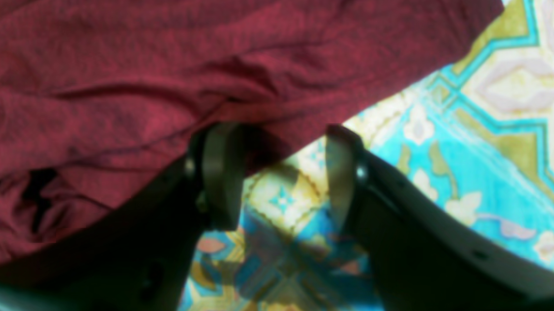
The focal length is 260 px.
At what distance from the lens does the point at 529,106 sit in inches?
3.82

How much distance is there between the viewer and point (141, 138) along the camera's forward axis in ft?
0.371

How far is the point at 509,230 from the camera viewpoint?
0.100 meters

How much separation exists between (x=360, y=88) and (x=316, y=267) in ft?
0.260

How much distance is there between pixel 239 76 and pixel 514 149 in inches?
4.45

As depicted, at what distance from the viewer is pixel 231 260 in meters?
0.123

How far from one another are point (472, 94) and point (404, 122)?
0.091ft

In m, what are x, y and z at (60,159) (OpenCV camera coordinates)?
(-0.101, 0.002, 0.120)

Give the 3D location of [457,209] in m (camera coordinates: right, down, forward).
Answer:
(0.074, 0.022, 0.104)

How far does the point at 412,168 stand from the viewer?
0.106 m

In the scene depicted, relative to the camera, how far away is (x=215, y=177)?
7.8cm

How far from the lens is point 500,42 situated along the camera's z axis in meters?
0.098

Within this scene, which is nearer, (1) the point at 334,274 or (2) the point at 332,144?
(2) the point at 332,144

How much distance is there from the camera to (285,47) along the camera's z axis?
0.101 metres

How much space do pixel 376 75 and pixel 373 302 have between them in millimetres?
97

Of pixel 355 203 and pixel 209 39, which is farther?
pixel 209 39

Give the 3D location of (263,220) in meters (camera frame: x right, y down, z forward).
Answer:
(-0.006, 0.030, 0.118)

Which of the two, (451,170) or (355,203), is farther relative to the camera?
(451,170)

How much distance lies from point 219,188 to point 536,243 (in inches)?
4.90

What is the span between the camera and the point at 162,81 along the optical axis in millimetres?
111

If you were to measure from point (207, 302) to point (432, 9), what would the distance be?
16.0 cm
